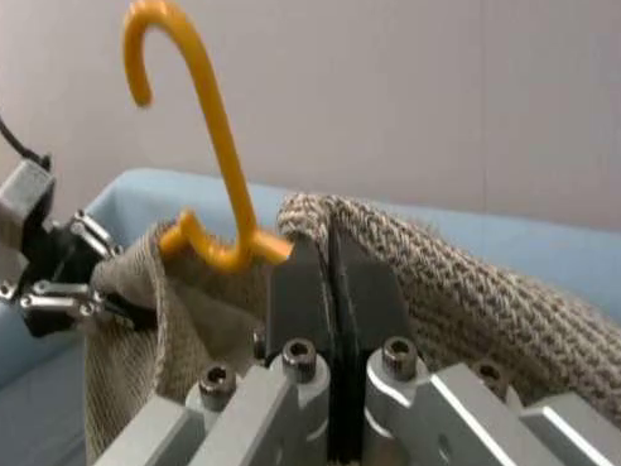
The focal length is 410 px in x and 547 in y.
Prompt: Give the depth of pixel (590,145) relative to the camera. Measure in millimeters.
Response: 543 mm

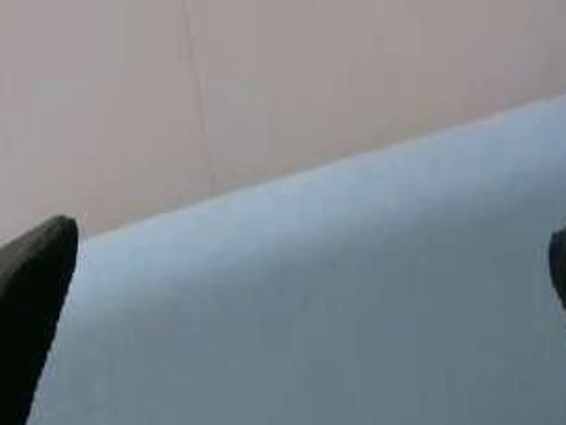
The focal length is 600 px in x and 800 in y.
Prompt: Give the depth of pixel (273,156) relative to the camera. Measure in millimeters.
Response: 637 mm

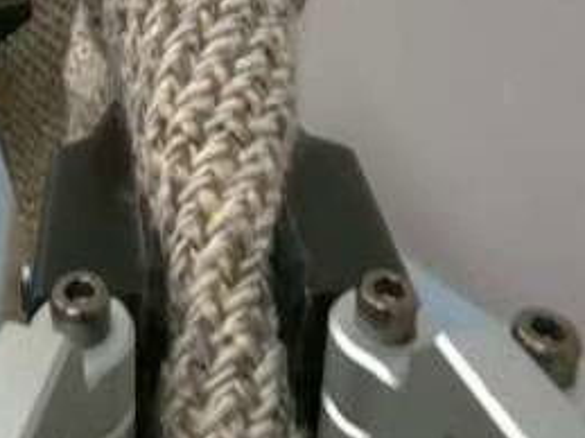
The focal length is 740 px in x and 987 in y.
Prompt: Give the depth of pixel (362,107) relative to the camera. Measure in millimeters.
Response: 707 mm

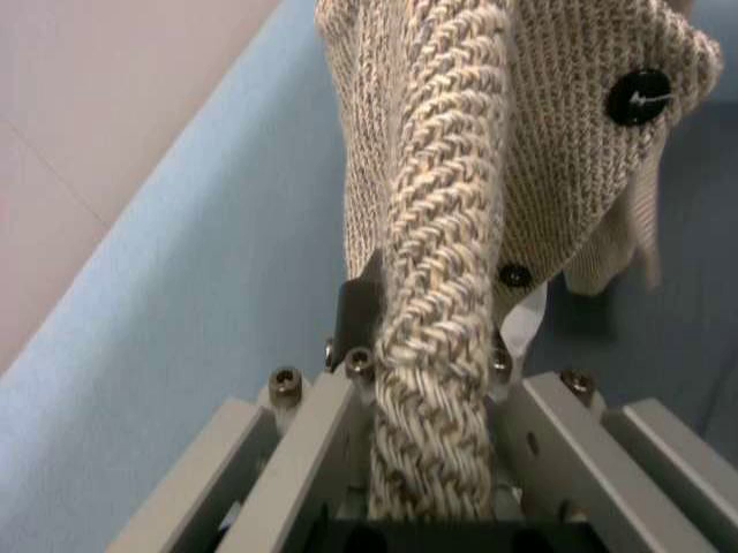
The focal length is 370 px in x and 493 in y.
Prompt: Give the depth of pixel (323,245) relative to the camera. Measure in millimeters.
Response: 610 mm

